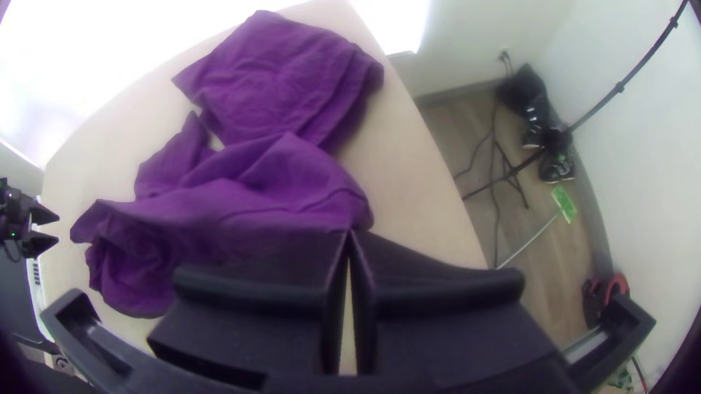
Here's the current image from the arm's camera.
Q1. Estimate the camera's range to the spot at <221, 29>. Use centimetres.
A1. 54.5cm.

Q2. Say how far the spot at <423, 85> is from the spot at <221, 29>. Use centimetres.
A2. 91.8cm.

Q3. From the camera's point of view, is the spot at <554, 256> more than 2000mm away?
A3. No.

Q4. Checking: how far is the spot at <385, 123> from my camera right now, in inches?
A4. 13.1in.

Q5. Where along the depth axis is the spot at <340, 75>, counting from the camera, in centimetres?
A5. 30.3cm.

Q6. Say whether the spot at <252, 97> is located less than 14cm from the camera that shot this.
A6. No.

